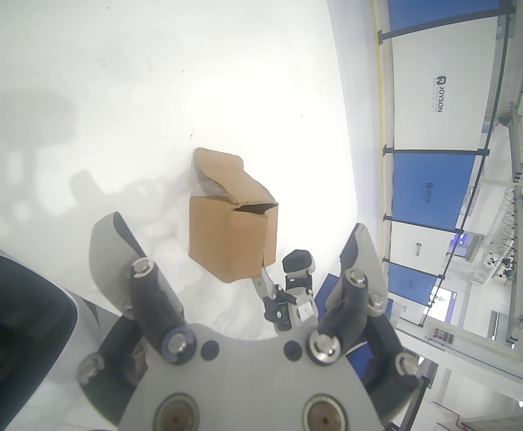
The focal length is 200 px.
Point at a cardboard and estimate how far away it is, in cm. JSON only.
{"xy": [233, 228], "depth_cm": 20.2}
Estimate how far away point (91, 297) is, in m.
0.19
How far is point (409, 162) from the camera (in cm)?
274.8
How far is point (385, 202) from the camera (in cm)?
350.2
